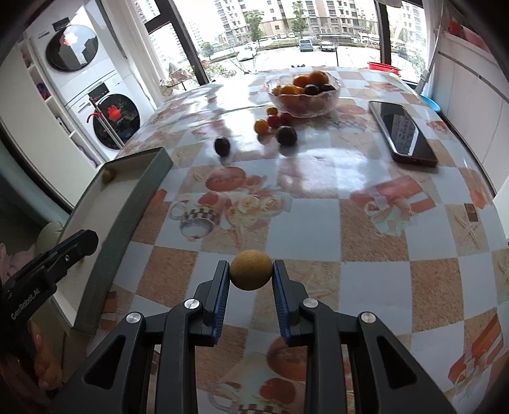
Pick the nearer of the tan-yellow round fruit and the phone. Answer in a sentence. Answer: Between the tan-yellow round fruit and the phone, the one closer to the camera is the tan-yellow round fruit.
